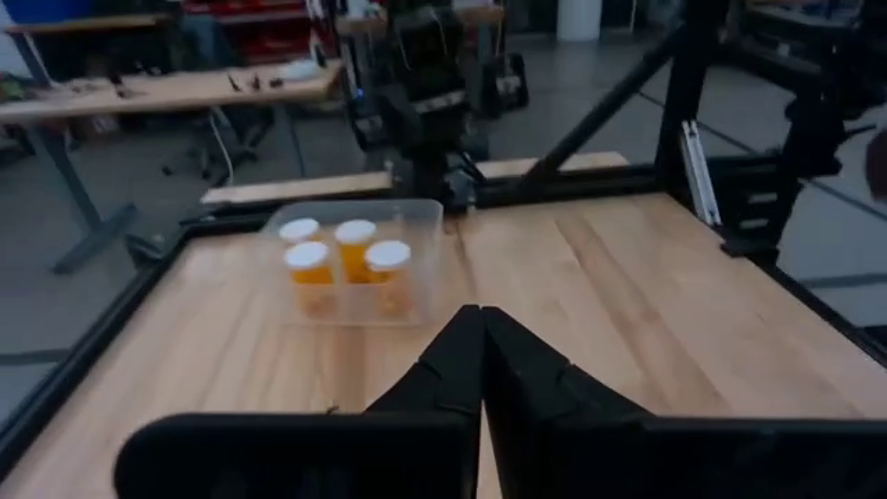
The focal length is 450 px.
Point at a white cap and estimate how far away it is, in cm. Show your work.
Location: (390, 254)
Endpoints: (365, 256), (410, 256)
Size in the image = 410 − 365 = 45 px
Actual size ≈ 4.8 cm
Depth = focal length × actual size ÷ size in the image = 450 × 4.8 ÷ 45 = 48.0 cm
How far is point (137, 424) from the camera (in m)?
0.39
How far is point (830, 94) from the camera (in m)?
0.67
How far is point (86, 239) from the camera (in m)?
2.55
